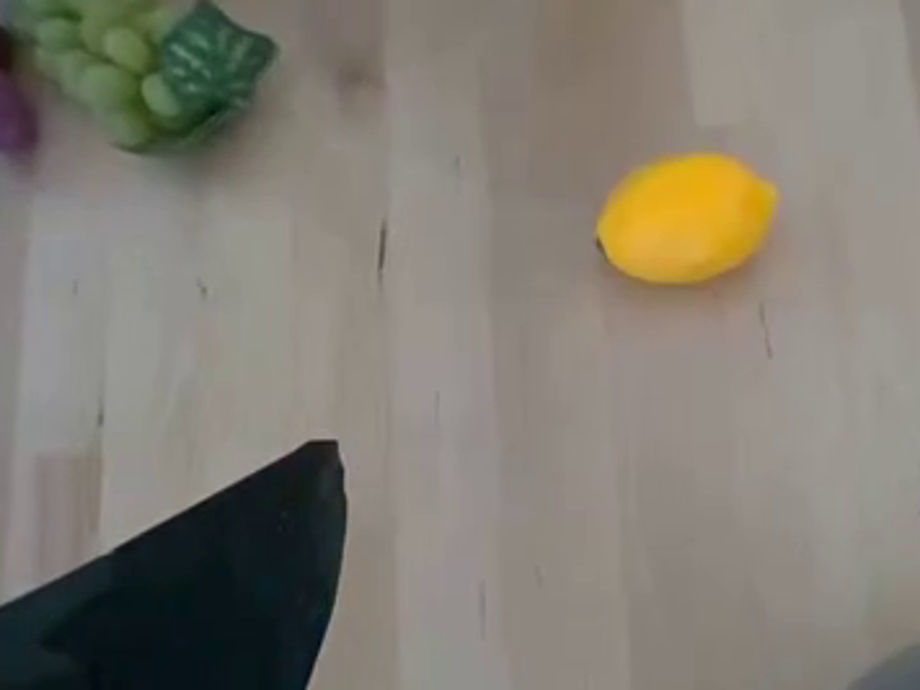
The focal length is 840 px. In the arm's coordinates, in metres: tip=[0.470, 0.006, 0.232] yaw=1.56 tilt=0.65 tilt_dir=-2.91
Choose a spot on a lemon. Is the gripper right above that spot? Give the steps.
Lemon: at (688, 223)
Where the gripper would land: (698, 539)
Offset right in the image ≈ 0.002 m
Offset up in the image ≈ 0.114 m
Image right, in the arm's axes = (cos(yaw), sin(yaw)) = (cos(1.56), sin(1.56)) = (0.011, 1.000)
Image up, in the arm's axes = (-sin(yaw), cos(yaw)) = (-1.000, 0.011)
Move = offset right · image right + offset up · image up = 0.002 · (0.011, 1.000) + 0.114 · (-1.000, 0.011) = (-0.114, 0.003) m
New position = tip + move = (0.470, 0.006) + (-0.114, 0.003) = (0.356, 0.009) m
Distance to move = √((-0.114)² + 0.003²) = 0.114 m
Lined up (within 0.02 m)? 0.114 ≥ 0.02, so no
